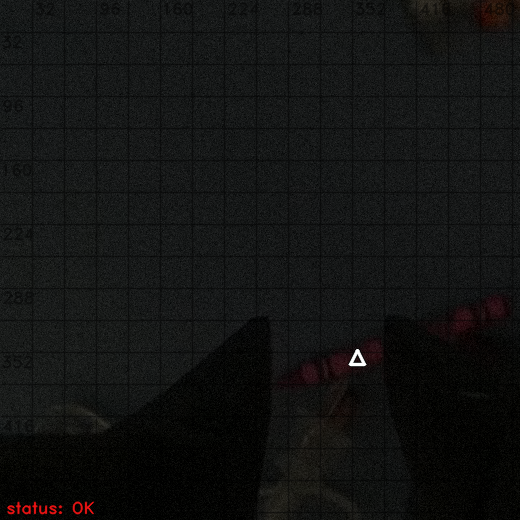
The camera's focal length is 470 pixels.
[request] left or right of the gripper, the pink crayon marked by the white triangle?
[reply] right
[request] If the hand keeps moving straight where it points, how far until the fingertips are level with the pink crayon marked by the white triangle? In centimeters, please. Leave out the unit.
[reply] 6.3
